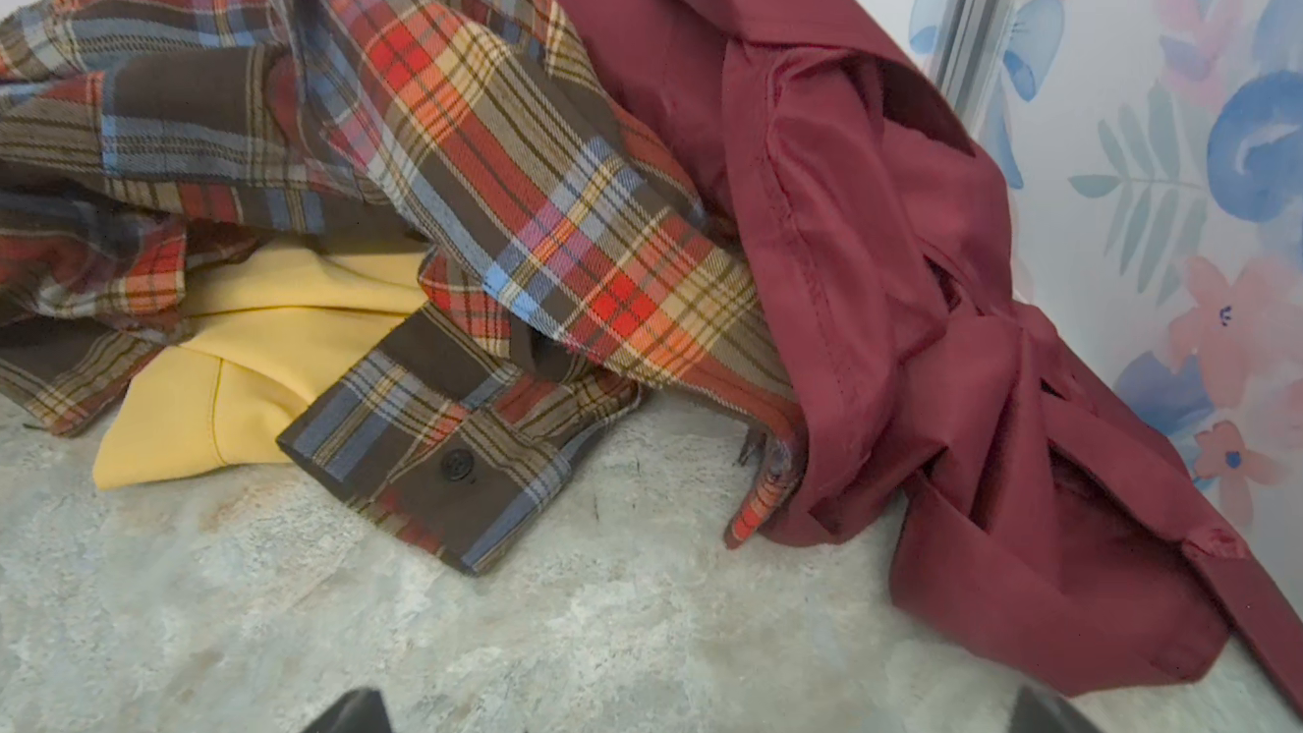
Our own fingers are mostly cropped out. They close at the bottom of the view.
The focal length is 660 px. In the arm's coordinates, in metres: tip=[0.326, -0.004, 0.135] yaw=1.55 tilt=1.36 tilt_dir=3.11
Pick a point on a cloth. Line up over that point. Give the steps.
Cloth: at (287, 315)
Going straight down, the gripper lands: below the picture
Error right in the picture ≈ -0.181 m
Error up in the picture ≈ 0.205 m
Picture right, in the arm's axes = (cos(yaw), sin(yaw)) = (cos(1.55), sin(1.55)) = (0.021, 1.000)
Picture up, in the arm's axes = (-sin(yaw), cos(yaw)) = (-1.000, 0.021)
Move = error right × picture right + error up × picture up = -0.181 × (0.021, 1.000) + 0.205 × (-1.000, 0.021) = (-0.209, -0.177) m
Target = tip + move = (0.326, -0.004) + (-0.209, -0.177) = (0.117, -0.181) m
Length of the move = √((-0.209)² + (-0.177)²) = 0.274 m
Lined up before the move (within 0.02 m)? 0.274 ≥ 0.02, so no
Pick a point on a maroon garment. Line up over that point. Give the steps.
Maroon garment: at (851, 230)
Going straight down, the gripper lands: below the picture
Error right in the picture ≈ 0.048 m
Error up in the picture ≈ 0.138 m
Picture right, in the arm's axes = (cos(yaw), sin(yaw)) = (cos(1.55), sin(1.55)) = (0.021, 1.000)
Picture up, in the arm's axes = (-sin(yaw), cos(yaw)) = (-1.000, 0.021)
Move = error right × picture right + error up × picture up = 0.048 × (0.021, 1.000) + 0.138 × (-1.000, 0.021) = (-0.137, 0.051) m
Target = tip + move = (0.326, -0.004) + (-0.137, 0.051) = (0.189, 0.047) m
Length of the move = √((-0.137)² + 0.051²) = 0.146 m
Lined up before the move (within 0.02 m)? 0.146 ≥ 0.02, so no
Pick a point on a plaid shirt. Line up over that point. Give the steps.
Plaid shirt: at (313, 70)
Going straight down, the gripper lands: below the picture
Error right in the picture ≈ -0.141 m
Error up in the picture ≈ 0.211 m
Picture right, in the arm's axes = (cos(yaw), sin(yaw)) = (cos(1.55), sin(1.55)) = (0.021, 1.000)
Picture up, in the arm's axes = (-sin(yaw), cos(yaw)) = (-1.000, 0.021)
Move = error right × picture right + error up × picture up = -0.141 × (0.021, 1.000) + 0.211 × (-1.000, 0.021) = (-0.214, -0.137) m
Target = tip + move = (0.326, -0.004) + (-0.214, -0.137) = (0.112, -0.141) m
Length of the move = √((-0.214)² + (-0.137)²) = 0.254 m
Lined up before the move (within 0.02 m)? 0.254 ≥ 0.02, so no
